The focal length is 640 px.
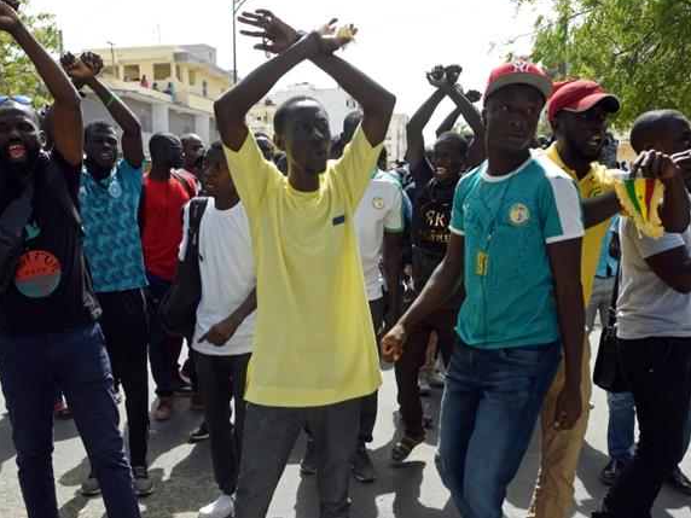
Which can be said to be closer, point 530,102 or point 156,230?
point 530,102

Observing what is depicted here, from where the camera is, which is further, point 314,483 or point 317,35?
point 314,483

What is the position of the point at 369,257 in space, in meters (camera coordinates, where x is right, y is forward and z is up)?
(0.15, 4.07, 0.01)

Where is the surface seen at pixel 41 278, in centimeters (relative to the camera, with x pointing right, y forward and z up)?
(-125, 261, -8)

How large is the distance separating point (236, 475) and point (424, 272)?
1.78 metres

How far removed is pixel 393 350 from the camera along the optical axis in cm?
258

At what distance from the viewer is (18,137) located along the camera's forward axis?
259 centimetres

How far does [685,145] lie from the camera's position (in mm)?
2934

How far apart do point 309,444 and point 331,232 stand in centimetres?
209

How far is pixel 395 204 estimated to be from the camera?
410 centimetres

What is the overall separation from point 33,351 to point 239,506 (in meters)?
1.07

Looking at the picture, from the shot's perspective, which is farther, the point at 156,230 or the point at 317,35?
the point at 156,230

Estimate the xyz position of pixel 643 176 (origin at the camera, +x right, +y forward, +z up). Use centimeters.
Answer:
(111, 243, 31)

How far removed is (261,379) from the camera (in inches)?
93.0

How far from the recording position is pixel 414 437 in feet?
13.7

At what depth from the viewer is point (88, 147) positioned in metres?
3.64

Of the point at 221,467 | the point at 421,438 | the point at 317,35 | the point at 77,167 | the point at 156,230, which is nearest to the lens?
the point at 317,35

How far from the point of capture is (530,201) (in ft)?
7.65

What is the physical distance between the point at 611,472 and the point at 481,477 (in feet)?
6.37

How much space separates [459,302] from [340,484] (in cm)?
174

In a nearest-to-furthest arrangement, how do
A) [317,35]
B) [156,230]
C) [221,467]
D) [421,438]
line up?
[317,35]
[221,467]
[421,438]
[156,230]

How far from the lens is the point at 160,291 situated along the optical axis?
5.03 m

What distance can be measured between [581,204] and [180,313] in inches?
84.4
